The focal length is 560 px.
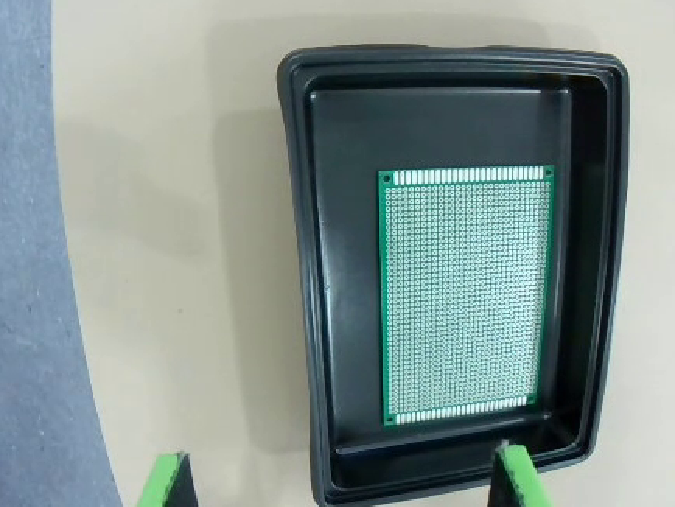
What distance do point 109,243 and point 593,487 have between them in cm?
29.9

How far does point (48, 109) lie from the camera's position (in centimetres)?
95.5

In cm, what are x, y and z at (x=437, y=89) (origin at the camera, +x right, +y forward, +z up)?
(4.0, 21.5, 6.6)

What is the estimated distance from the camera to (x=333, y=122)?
0.213m

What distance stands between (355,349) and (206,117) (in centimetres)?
11.6

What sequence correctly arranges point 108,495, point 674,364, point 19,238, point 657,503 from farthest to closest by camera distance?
point 108,495
point 19,238
point 657,503
point 674,364

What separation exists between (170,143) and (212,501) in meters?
0.174

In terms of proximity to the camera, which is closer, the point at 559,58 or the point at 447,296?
the point at 559,58

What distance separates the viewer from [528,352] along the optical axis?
25.7 centimetres

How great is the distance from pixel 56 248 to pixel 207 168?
3.180 feet

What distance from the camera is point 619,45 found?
0.734 feet

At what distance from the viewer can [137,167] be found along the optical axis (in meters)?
0.210

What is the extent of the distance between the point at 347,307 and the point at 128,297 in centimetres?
9.3

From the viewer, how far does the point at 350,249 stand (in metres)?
0.228

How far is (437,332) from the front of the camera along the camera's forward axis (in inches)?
9.67

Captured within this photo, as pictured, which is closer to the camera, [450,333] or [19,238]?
[450,333]

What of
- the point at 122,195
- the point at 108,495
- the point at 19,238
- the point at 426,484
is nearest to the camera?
the point at 122,195

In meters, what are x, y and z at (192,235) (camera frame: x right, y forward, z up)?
(-0.059, 0.221, 0.008)

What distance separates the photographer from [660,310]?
26.6cm

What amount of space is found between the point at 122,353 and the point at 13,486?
51.68 inches

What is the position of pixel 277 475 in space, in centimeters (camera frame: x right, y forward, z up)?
(-3.0, 25.8, -10.8)

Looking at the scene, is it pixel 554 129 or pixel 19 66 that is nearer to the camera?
pixel 554 129

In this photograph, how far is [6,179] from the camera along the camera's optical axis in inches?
38.41
